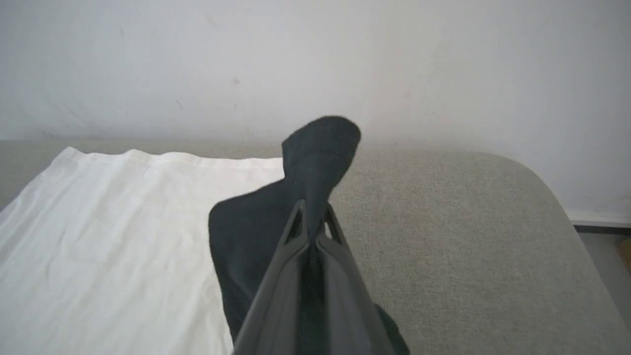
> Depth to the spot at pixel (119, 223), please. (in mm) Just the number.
268
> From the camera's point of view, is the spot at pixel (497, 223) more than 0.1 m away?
Yes
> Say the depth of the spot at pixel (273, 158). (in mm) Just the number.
338
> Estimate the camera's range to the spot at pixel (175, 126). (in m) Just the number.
0.497
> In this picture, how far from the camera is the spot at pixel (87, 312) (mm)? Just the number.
208
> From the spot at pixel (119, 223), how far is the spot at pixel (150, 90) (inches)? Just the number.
10.8
